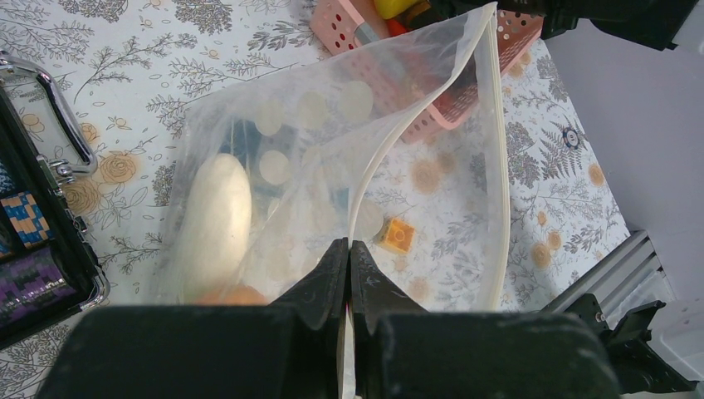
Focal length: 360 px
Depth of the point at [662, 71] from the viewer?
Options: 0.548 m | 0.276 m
0.548 m

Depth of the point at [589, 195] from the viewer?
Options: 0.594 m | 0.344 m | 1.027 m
0.594 m

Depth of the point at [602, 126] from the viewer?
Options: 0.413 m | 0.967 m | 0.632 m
0.632 m

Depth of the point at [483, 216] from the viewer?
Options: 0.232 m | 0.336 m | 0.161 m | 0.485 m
0.485 m

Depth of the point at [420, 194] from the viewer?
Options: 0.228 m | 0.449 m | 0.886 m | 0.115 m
0.449 m

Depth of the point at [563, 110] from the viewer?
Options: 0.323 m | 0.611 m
0.611 m

